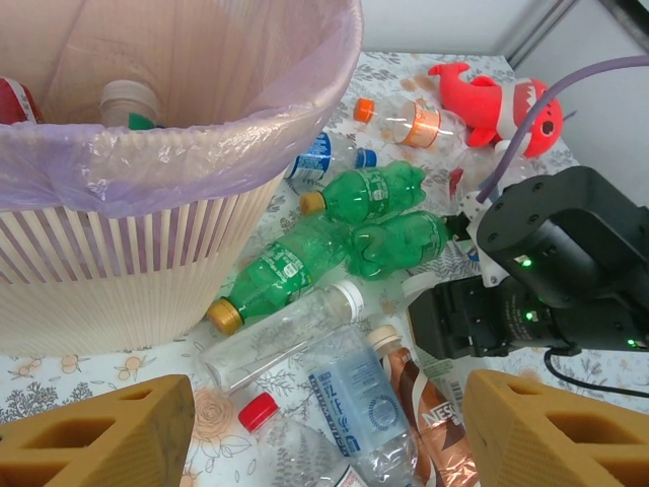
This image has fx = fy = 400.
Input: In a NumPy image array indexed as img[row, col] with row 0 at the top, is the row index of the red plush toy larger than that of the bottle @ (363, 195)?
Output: No.
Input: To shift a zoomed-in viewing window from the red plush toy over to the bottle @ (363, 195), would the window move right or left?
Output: Left.
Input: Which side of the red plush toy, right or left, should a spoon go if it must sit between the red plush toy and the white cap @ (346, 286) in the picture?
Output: Left.
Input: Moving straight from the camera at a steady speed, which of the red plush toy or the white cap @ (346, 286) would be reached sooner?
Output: The white cap.
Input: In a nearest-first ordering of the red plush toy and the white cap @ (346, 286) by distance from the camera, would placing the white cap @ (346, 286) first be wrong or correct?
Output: Correct.
